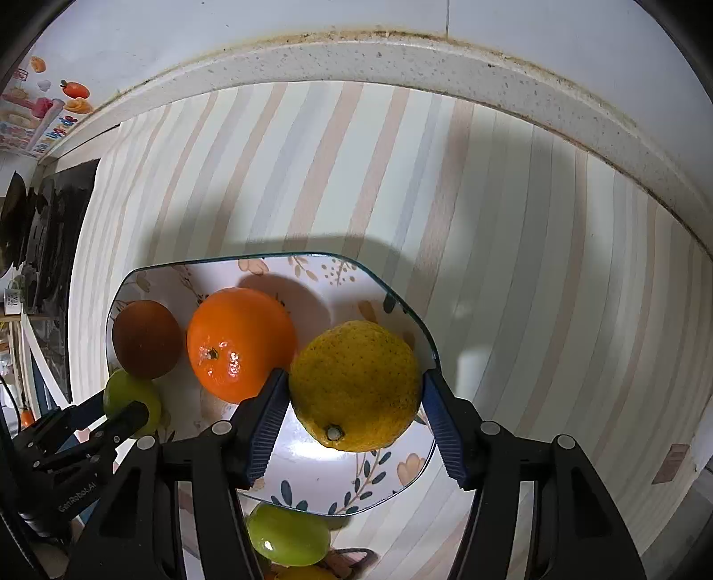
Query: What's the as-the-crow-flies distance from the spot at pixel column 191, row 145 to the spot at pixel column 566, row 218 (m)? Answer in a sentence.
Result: In the real scene, the spot at pixel column 191, row 145 and the spot at pixel column 566, row 218 are separated by 0.301 metres, point to point.
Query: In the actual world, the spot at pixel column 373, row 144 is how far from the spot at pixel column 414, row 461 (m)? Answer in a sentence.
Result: A straight line from the spot at pixel column 373, row 144 to the spot at pixel column 414, row 461 would be 0.189 metres long.
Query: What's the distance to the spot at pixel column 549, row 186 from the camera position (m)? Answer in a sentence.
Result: In this image, the depth of the spot at pixel column 549, row 186 is roughly 0.134 metres.
